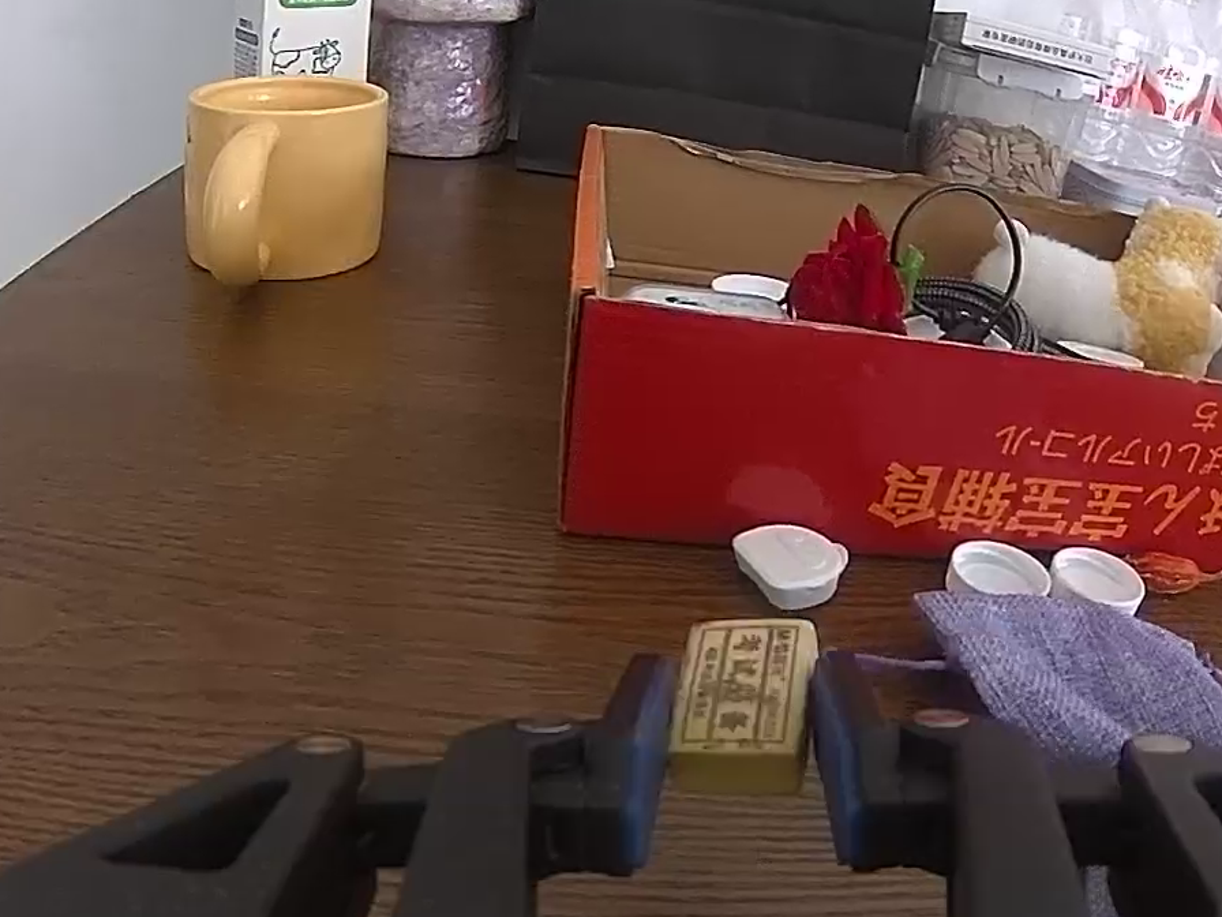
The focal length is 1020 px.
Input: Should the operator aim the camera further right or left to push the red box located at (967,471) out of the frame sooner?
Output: Left.
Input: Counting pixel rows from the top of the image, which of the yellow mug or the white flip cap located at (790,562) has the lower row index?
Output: The yellow mug.
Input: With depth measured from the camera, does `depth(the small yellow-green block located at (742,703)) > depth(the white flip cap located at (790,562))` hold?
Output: No.
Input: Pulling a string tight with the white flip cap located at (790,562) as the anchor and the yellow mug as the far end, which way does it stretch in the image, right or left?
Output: Left.
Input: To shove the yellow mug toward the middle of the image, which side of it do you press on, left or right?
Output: Left.
